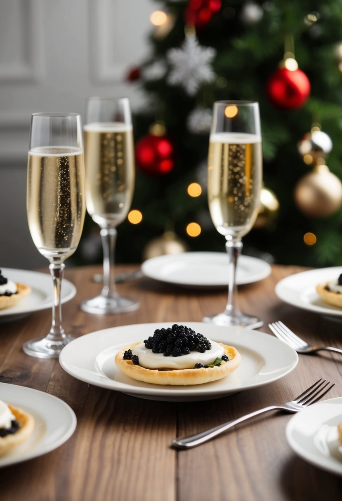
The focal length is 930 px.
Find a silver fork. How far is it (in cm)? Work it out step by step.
Pixel: (286, 407)
Edges: (173, 445), (333, 385)
Size in the image = sqrt((333 - 173)^2 + (445 - 385)^2) = 171 px
Real size: about 14.2 cm
Depth = focal length * real size / size in the image = 930 * 14.2 / 171 = 77.2 cm
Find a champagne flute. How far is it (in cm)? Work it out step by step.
Pixel: (55, 207)
Edges: (50, 357), (58, 113)
Size in the image = sqrt((58 - 50)^2 + (357 - 113)^2) = 244 px
Real size: about 23.8 cm
Depth = focal length * real size / size in the image = 930 * 23.8 / 244 = 90.7 cm
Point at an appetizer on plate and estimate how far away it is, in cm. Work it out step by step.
Pixel: (178, 357)
Edges: (114, 359), (240, 357)
Size in the image = sqrt((240 - 114)^2 + (359 - 357)^2) = 126 px
Real size: about 10.7 cm
Depth = focal length * real size / size in the image = 930 * 10.7 / 126 = 79.0 cm
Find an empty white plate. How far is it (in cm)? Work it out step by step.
Pixel: (204, 269)
Edges: (141, 268), (270, 270)
Size in the image = sqrt((270 - 141)^2 + (270 - 268)^2) = 129 px
Real size: about 17.2 cm
Depth = focal length * real size / size in the image = 930 * 17.2 / 129 = 124.0 cm
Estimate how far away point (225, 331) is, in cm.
91.9
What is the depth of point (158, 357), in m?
0.79
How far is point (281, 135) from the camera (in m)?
1.73
